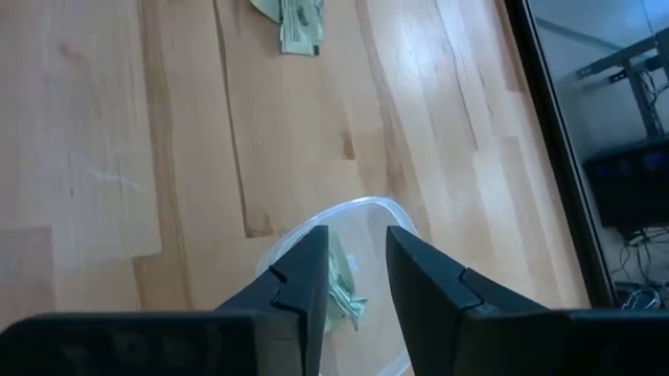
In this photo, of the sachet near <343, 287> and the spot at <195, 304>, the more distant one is the sachet near <343, 287>.
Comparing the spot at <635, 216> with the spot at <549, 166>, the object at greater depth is the spot at <635, 216>.
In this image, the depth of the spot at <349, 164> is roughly 10 inches.
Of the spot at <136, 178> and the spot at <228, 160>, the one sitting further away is the spot at <228, 160>.
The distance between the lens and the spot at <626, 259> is 88 inches.
